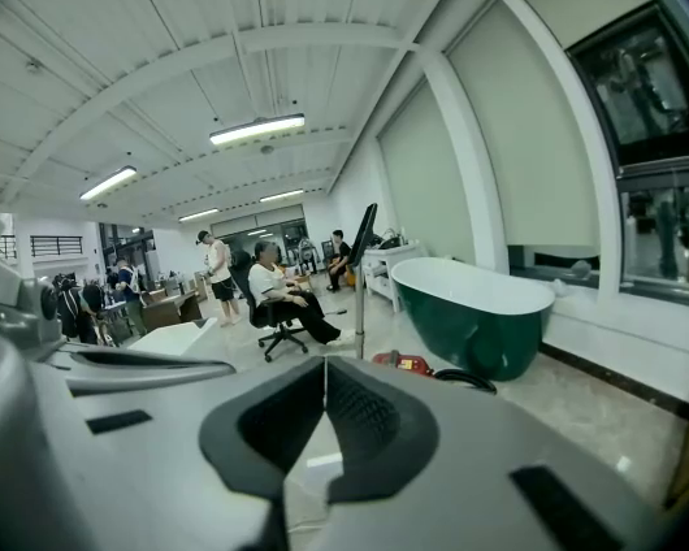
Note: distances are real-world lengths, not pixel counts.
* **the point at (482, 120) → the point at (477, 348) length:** 1.71 metres
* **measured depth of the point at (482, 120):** 1.14 metres
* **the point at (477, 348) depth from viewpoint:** 1.06 metres
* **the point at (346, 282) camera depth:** 4.09 metres
